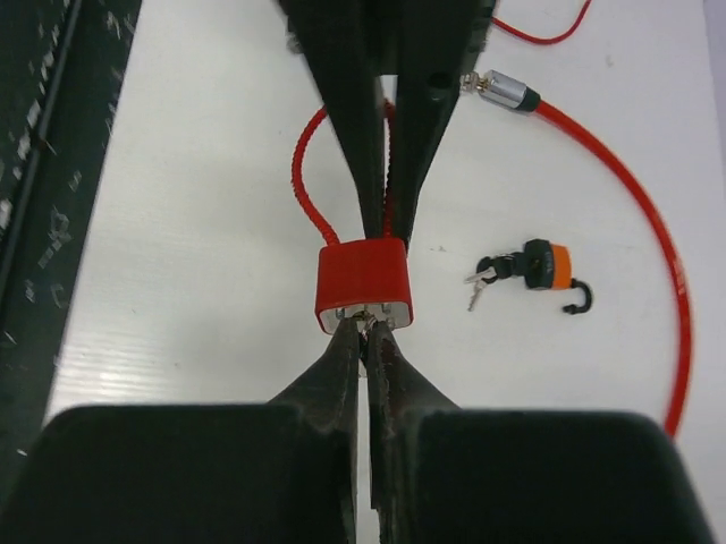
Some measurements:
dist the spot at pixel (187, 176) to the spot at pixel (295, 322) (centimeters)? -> 13.2cm
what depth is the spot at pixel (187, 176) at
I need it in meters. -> 0.319m
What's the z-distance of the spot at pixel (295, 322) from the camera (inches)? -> 12.9in
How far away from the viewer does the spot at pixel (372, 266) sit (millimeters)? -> 159mm
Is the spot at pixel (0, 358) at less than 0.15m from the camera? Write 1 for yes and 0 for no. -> 0
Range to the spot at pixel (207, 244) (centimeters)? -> 31.5cm
